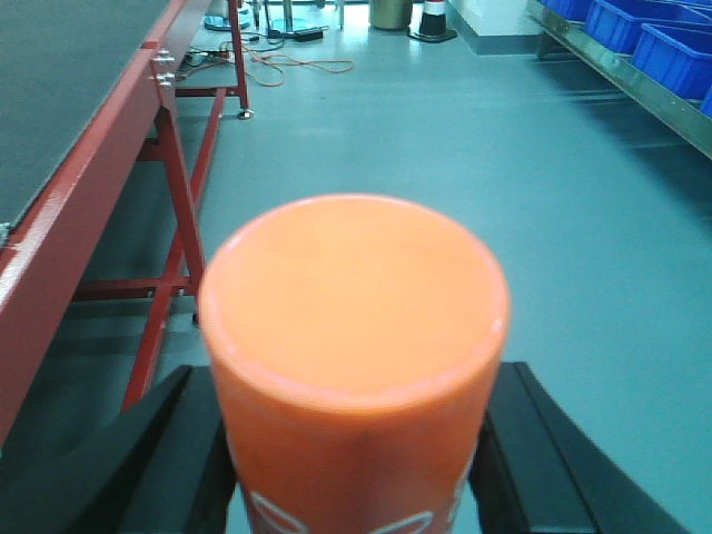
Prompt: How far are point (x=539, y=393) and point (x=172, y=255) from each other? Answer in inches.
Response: About 64.1 inches.

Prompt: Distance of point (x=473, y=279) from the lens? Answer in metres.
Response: Somewhere near 0.087 metres.

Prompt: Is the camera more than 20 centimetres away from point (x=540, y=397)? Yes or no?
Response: no

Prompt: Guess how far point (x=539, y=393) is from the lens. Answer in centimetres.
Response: It's roughly 10.7 centimetres from the lens.

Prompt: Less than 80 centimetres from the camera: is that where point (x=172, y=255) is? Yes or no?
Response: no

